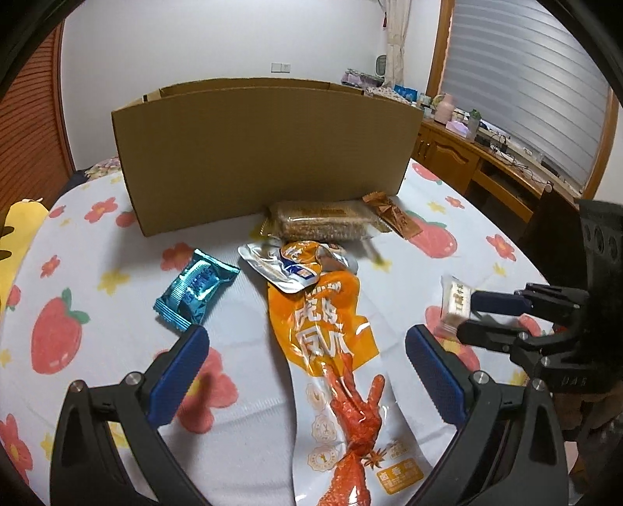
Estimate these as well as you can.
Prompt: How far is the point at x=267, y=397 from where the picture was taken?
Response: Depth: 11.5 centimeters.

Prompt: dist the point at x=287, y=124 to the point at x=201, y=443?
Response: The distance is about 22.9 centimeters.

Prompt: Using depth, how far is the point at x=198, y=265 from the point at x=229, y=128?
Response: Around 10.6 centimeters.

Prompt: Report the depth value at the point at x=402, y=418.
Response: The point at x=402, y=418 sits about 10.0 centimeters away.

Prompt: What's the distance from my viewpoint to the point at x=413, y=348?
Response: I'd estimate 9.8 centimeters.

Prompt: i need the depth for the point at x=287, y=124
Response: Estimated at 17.5 centimeters.

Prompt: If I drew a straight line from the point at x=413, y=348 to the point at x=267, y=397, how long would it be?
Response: Around 8.1 centimeters.

